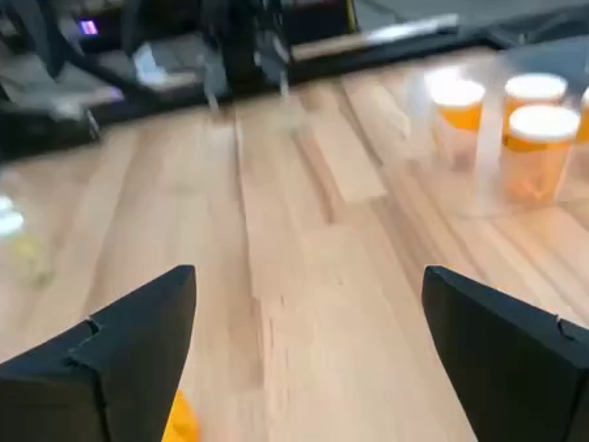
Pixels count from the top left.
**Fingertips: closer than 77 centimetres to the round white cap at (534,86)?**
yes

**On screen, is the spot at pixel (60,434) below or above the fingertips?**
below

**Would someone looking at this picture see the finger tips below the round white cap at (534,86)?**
yes

